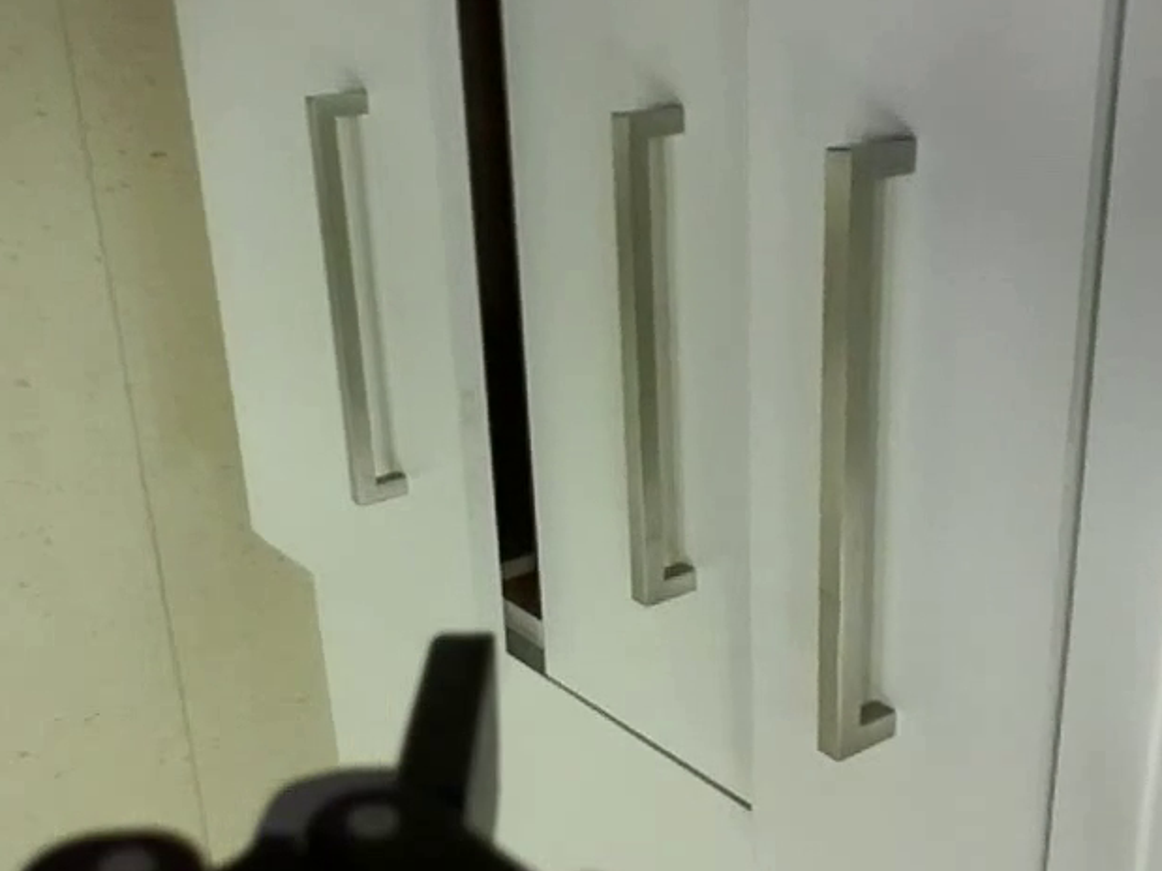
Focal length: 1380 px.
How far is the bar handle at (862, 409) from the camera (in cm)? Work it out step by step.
Real size ≈ 23.9 cm
Edge pixels: (854, 756), (870, 138)
Size in the image = √((870 - 854)² + (756 - 138)²) = 618 px
Depth = focal length · real size / size in the image = 1380 · 23.9 / 618 = 53.4 cm
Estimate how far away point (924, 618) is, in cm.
53.3
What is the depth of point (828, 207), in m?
0.48
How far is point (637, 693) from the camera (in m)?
0.76
